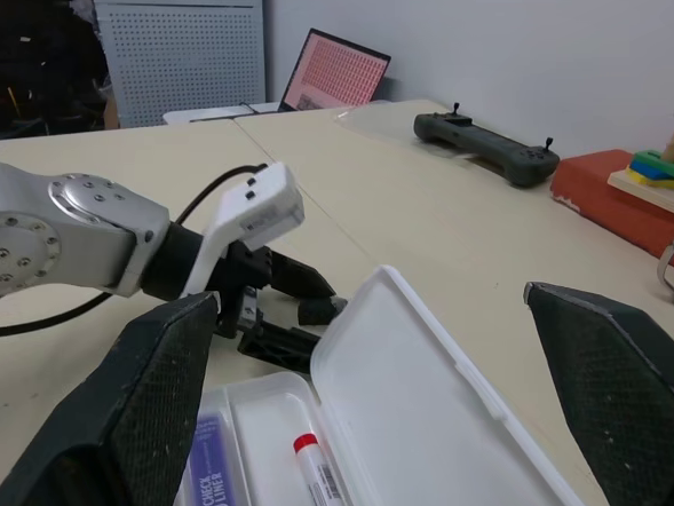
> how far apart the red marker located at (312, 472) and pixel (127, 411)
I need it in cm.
19.7 centimetres
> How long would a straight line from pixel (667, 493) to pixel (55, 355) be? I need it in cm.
31.8 centimetres
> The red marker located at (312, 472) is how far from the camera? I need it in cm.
23.4 centimetres
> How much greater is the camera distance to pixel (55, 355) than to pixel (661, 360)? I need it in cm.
21.8 centimetres
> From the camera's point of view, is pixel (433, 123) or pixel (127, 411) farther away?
pixel (433, 123)
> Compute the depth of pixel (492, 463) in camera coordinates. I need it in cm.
17.7 centimetres
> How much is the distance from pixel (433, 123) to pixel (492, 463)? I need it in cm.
59.7 centimetres
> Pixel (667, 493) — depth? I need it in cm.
6.2 centimetres
